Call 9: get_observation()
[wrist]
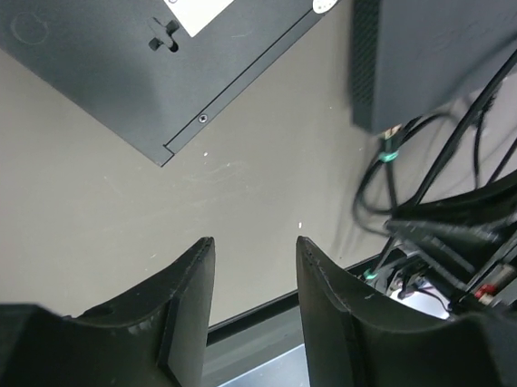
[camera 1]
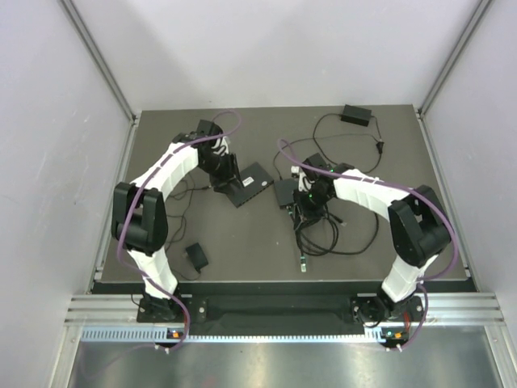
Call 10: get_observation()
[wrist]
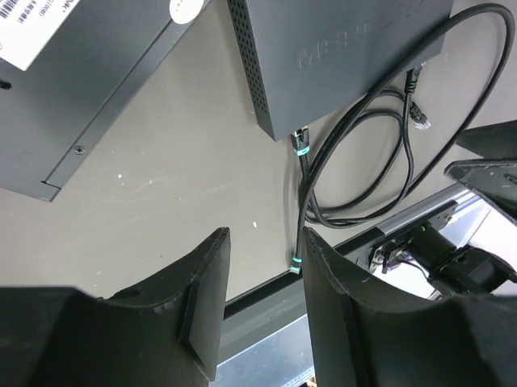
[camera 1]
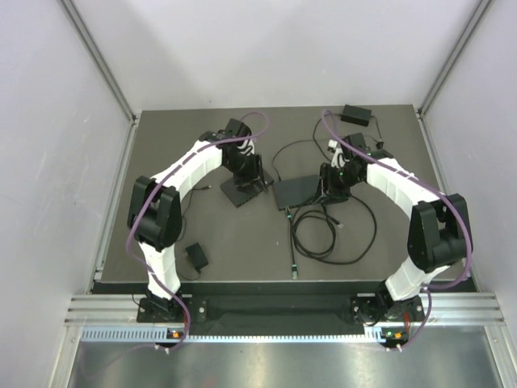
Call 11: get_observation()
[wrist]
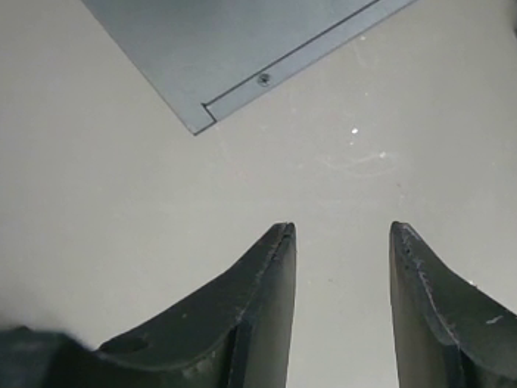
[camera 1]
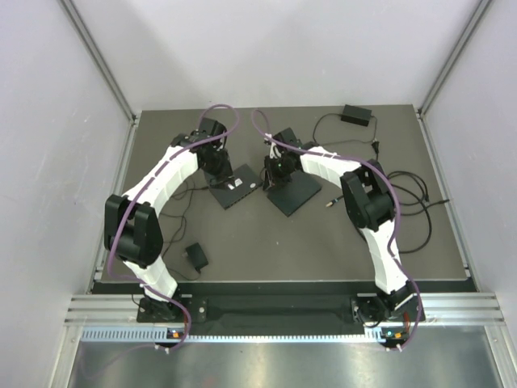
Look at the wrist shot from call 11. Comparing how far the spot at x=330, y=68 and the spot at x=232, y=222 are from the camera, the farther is the spot at x=232, y=222.
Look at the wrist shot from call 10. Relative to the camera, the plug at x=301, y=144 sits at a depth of 24.9 centimetres.
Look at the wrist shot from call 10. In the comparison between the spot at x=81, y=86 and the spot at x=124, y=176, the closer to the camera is the spot at x=81, y=86.
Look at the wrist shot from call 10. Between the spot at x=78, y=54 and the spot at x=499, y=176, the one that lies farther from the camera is the spot at x=499, y=176.
